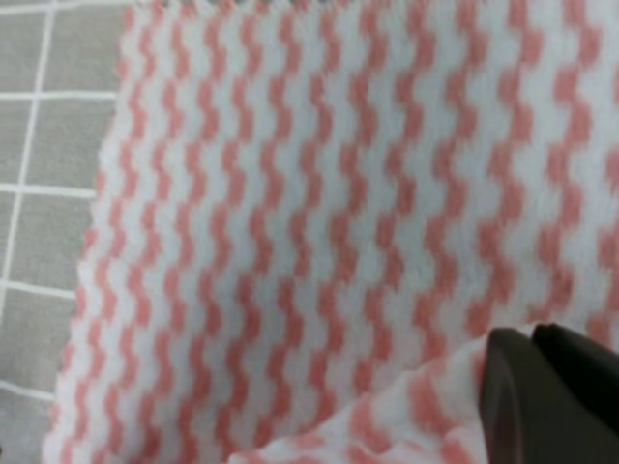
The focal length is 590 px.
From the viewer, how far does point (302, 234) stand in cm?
18.7

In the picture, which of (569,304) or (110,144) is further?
(110,144)

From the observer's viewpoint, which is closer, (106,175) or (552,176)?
(552,176)

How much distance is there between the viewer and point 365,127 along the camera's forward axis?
18.4cm

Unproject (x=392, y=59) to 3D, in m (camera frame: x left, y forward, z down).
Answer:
(-0.029, 0.183, -0.059)

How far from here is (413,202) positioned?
17.5 centimetres

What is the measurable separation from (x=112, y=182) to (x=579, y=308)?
0.533ft

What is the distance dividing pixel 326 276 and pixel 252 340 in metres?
0.032

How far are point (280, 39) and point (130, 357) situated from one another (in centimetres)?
12.2

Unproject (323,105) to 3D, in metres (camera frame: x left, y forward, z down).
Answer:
(-0.008, 0.190, -0.046)

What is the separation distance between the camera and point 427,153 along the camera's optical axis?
0.175 metres

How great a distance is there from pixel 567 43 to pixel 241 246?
0.373 ft

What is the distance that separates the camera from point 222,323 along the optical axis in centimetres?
19.5

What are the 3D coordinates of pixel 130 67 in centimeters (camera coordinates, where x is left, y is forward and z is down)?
(6.4, 22.4, -6.9)

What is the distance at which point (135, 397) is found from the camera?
206 mm

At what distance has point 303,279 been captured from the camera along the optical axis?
0.186 metres

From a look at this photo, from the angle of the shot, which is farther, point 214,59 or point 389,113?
point 214,59

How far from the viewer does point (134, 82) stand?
0.728 ft

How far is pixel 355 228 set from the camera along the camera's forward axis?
0.181m

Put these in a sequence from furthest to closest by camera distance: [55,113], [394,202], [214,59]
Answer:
[55,113] > [214,59] > [394,202]

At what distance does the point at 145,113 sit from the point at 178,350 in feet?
0.288

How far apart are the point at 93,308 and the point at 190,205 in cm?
5.4

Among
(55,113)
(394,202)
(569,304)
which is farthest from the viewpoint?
(55,113)
